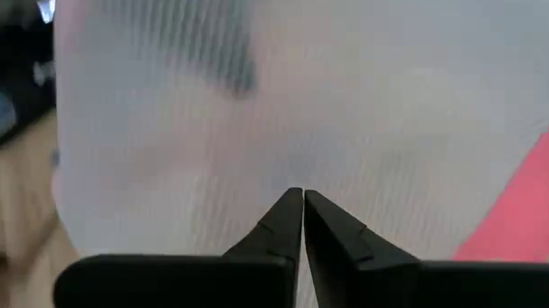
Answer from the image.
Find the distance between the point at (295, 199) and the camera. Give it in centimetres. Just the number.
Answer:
9.3
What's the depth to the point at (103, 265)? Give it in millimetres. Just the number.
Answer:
34
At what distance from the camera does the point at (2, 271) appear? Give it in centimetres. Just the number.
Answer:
26.8
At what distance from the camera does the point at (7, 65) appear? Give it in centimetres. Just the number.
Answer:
39.0
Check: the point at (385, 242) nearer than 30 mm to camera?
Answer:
No.
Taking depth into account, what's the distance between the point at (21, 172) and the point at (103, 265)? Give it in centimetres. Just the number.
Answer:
43.8
